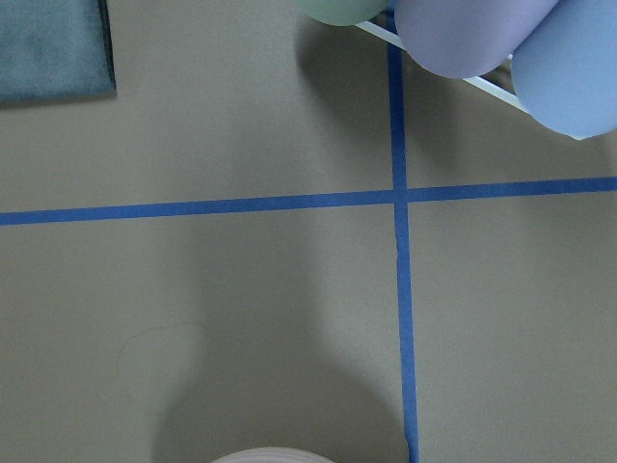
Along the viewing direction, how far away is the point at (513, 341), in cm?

The camera is 32.9 cm from the point at (513, 341).

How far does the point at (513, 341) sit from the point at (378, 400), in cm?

It comes to 10.9 cm.

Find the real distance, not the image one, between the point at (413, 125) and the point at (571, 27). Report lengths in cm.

About 12.9 cm.

